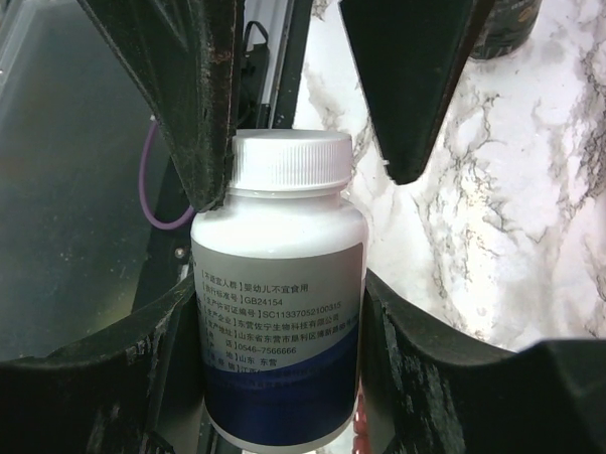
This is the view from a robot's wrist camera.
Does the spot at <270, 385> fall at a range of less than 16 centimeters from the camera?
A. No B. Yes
B. Yes
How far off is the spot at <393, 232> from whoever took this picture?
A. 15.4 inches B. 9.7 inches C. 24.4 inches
A. 15.4 inches
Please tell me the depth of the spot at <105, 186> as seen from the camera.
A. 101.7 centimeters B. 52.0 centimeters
B. 52.0 centimeters
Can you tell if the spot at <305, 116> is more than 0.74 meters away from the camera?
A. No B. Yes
A. No
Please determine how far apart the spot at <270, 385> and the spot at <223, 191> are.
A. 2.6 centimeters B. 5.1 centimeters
B. 5.1 centimeters
